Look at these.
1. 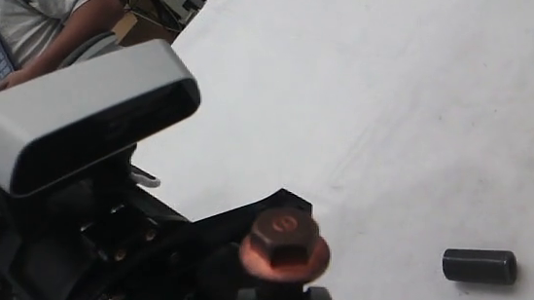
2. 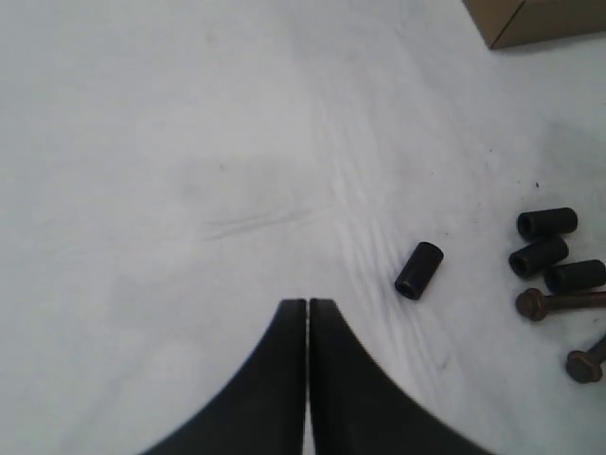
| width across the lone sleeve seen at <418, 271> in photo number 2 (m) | 0.017 |
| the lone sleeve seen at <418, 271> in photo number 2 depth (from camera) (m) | 0.285 |
